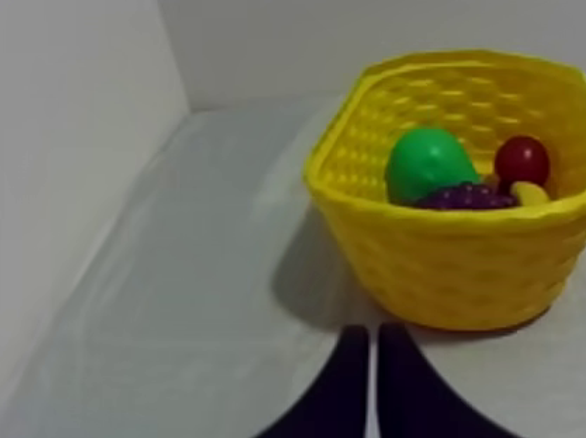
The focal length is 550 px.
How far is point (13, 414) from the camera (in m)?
0.352
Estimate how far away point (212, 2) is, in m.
0.638
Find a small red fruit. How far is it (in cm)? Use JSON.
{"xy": [522, 160], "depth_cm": 44.0}
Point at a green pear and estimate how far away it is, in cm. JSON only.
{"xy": [430, 162], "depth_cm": 38.6}
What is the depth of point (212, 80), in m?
0.711
